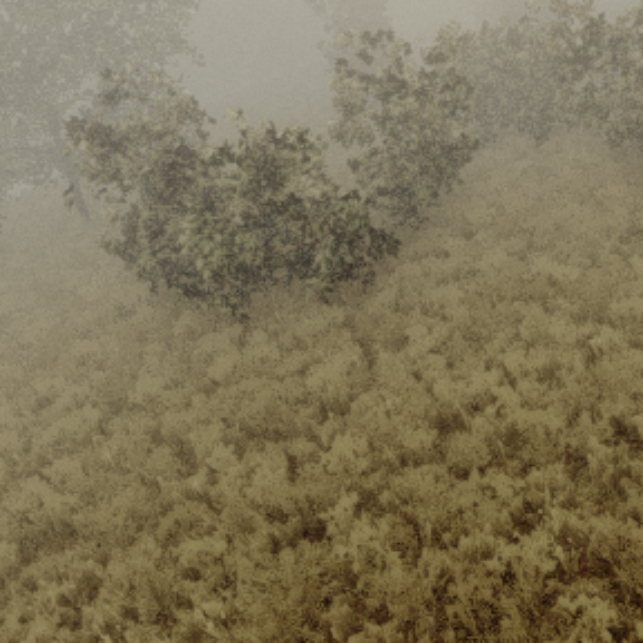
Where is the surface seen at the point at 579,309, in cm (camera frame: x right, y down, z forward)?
(380, -18, 1001)

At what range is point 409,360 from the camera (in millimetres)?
10137

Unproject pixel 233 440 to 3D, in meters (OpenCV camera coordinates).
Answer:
(-1.05, 1.52, 9.97)

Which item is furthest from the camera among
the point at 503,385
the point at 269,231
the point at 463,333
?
the point at 269,231

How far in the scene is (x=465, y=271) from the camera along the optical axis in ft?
40.4

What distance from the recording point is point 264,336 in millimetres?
12074

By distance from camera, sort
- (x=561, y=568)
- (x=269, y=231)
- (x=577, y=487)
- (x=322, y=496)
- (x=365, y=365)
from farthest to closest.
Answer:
(x=269, y=231), (x=365, y=365), (x=322, y=496), (x=577, y=487), (x=561, y=568)

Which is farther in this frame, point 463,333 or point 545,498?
point 463,333

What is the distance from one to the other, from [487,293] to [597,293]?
1892mm

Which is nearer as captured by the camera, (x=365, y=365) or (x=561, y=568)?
(x=561, y=568)

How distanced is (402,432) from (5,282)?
1513 centimetres

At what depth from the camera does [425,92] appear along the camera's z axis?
13.2 metres

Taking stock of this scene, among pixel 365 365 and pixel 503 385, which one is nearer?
pixel 503 385

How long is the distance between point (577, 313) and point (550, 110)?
9933 millimetres

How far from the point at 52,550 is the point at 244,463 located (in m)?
2.40

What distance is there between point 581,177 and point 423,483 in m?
9.68

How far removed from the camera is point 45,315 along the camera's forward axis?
679 inches

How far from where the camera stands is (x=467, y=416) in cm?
884

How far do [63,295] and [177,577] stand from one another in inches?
487

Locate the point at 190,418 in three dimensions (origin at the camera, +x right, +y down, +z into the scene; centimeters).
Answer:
(-163, 125, 1029)

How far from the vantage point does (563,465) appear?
23.9 ft

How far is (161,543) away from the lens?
830cm

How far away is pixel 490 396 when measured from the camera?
28.4 ft
